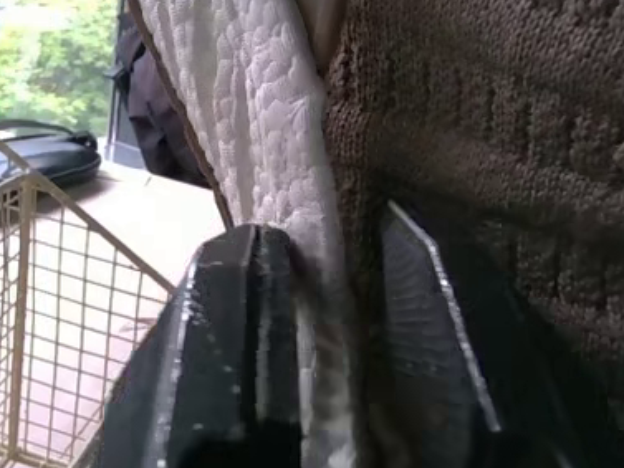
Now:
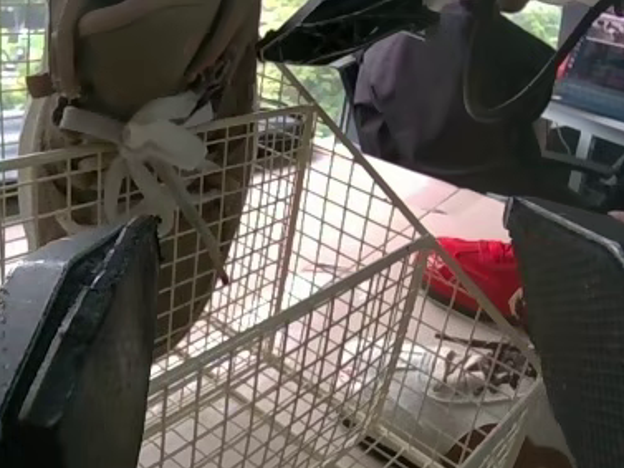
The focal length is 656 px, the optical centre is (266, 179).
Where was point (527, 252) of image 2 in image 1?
on the gripper
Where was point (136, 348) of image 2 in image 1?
on the gripper
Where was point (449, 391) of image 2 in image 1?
hidden
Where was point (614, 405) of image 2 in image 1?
on the gripper
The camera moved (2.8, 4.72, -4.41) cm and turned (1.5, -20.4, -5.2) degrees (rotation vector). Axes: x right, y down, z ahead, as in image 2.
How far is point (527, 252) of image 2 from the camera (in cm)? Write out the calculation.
In image 1: it moves with the camera, so can't triangulate
Depth by eye ≈ 9.8 cm
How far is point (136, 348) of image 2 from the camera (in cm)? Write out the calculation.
In image 1: it moves with the camera, so can't triangulate
Depth by eye ≈ 8.3 cm
